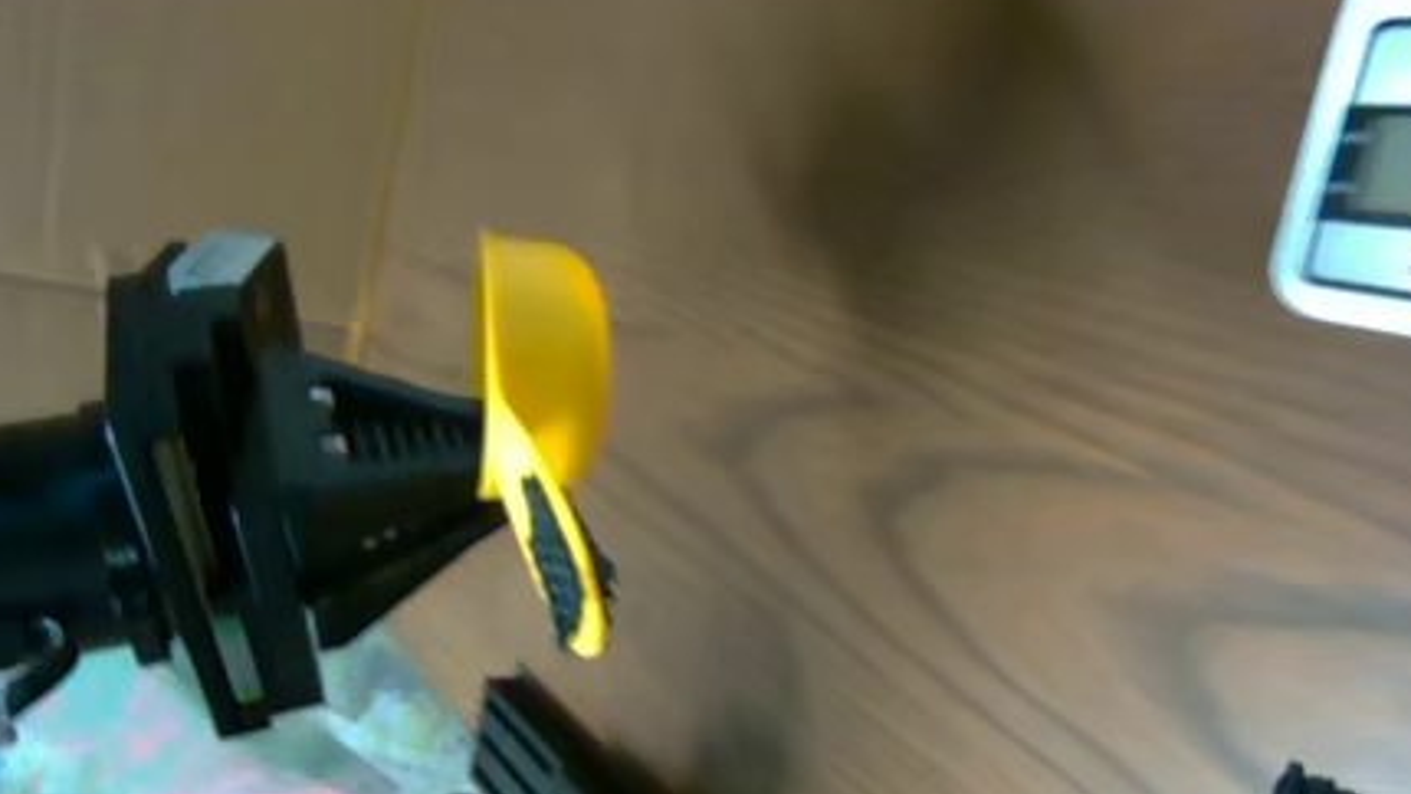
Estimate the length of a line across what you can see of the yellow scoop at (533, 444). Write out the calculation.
Physical size: about 2.7 cm
Endpoints: (485, 445), (599, 443)
Size in the image = sqrt((599 - 485)^2 + (445 - 443)^2) = 114 px
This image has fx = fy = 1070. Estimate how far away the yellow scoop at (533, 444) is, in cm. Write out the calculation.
Depth = focal length * physical size / size in the image = 1070 * 2.7 / 114 = 25.3 cm
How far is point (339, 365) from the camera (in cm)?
26.9
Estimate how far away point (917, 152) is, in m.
0.36
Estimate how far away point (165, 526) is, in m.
0.22
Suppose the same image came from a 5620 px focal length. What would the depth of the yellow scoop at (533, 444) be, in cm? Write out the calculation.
Depth = focal length * physical size / size in the image = 5620 * 2.7 / 114 = 133.1 cm
